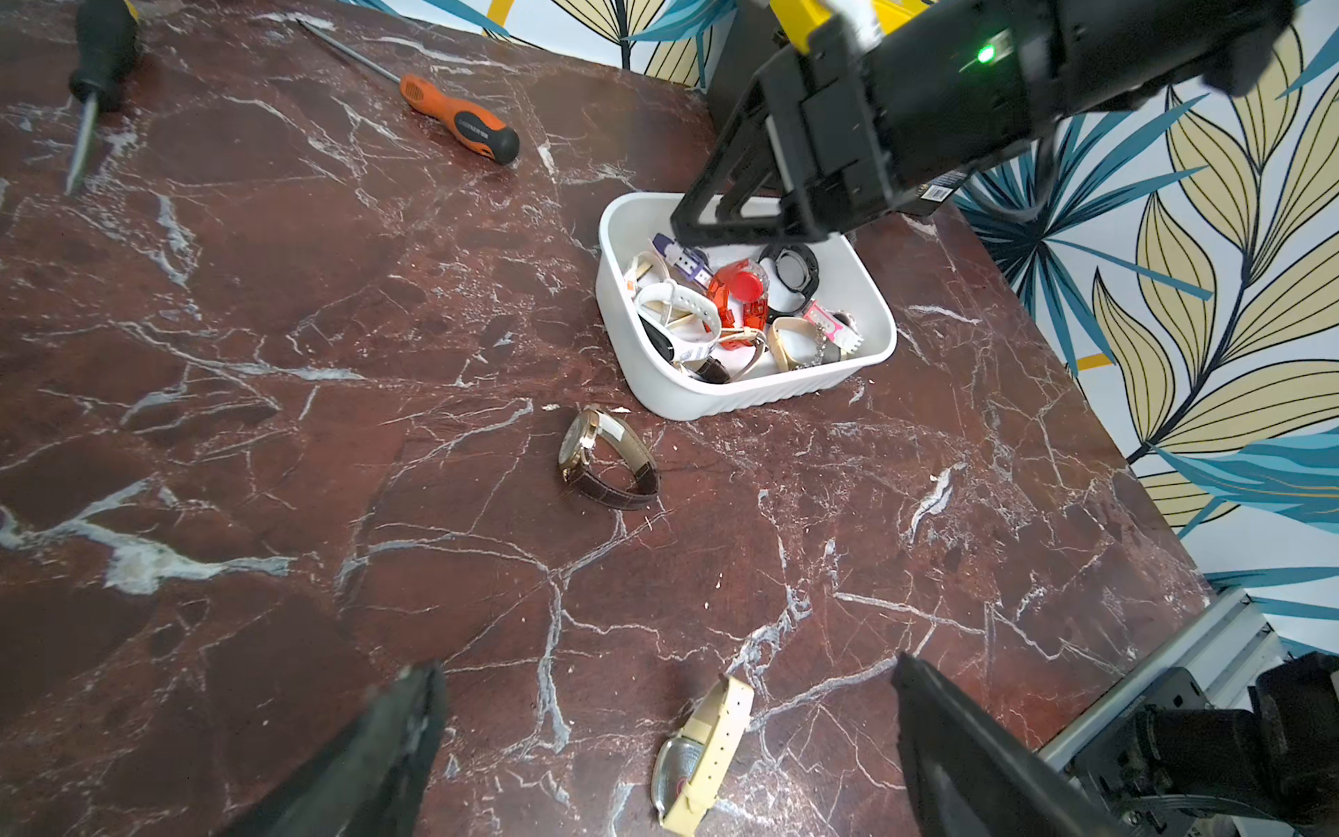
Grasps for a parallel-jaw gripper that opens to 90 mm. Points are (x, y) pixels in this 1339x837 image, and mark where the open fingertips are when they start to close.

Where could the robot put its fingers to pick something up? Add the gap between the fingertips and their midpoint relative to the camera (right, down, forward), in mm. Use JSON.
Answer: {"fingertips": [[552, 425], [666, 507]], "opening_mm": 90, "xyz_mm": [-38, 31, 307]}

